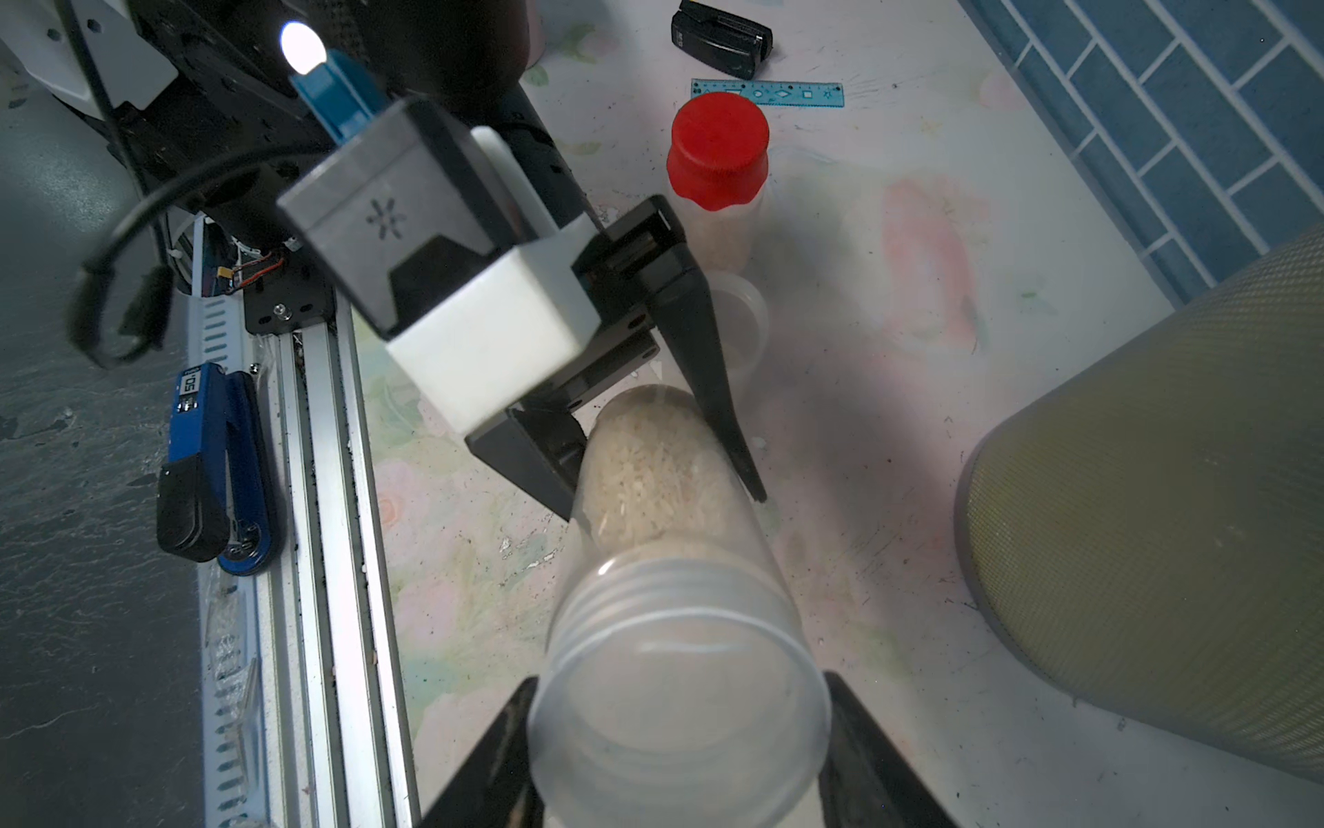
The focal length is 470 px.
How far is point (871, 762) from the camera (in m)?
0.069
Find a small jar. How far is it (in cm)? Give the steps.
Pixel: (719, 127)
Opposite edges: (668, 177), (765, 186)
Span in the image = √((765 - 668)² + (186 - 177)²) = 97 px
Actual span ≈ 6.9 cm
Depth = focal length · actual span / span in the image = 470 · 6.9 / 97 = 33.4 cm
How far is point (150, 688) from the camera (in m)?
0.333
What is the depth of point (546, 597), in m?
0.352
